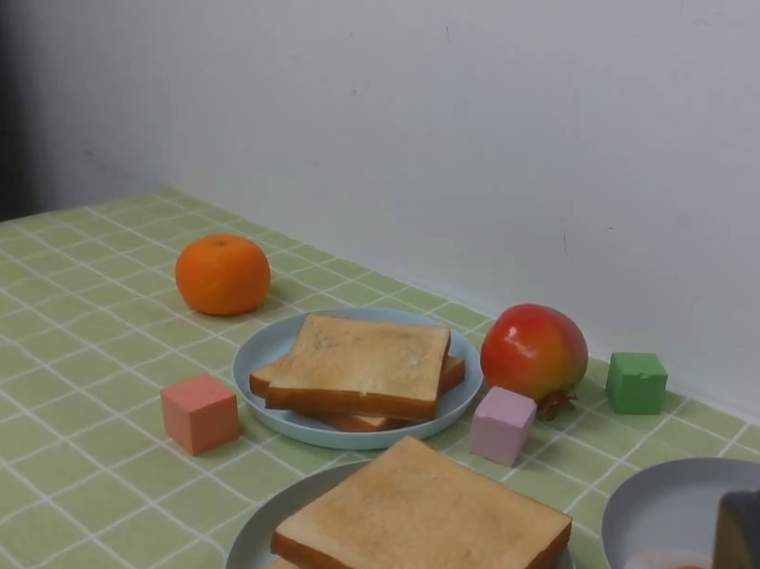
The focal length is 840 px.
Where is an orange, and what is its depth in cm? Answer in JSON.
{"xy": [221, 268], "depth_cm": 70.0}
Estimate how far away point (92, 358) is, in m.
0.654
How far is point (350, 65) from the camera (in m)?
0.762
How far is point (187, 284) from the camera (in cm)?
70.6
